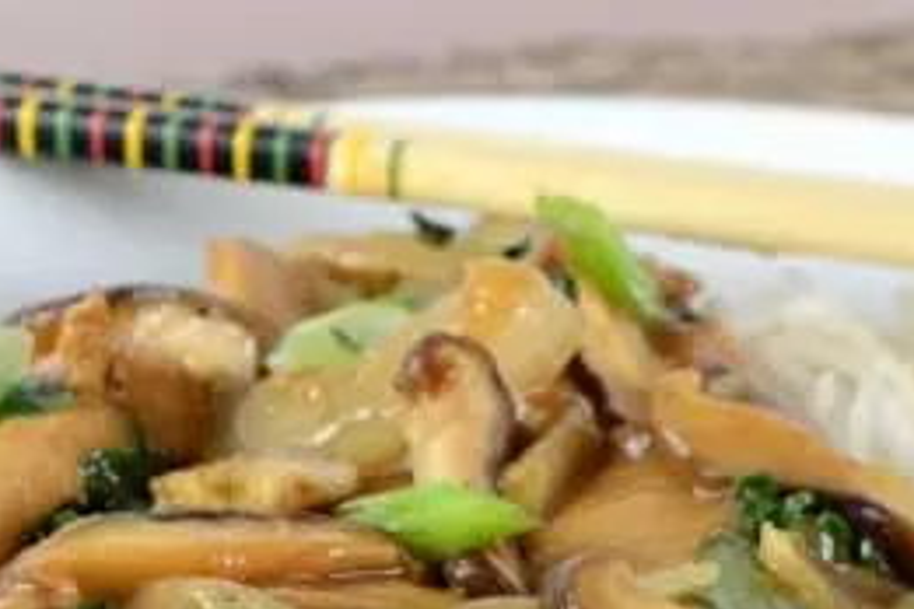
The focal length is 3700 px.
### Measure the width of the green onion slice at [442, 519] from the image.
8 millimetres.

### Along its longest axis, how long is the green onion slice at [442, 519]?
21 millimetres.

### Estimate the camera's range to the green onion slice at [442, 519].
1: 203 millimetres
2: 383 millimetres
2

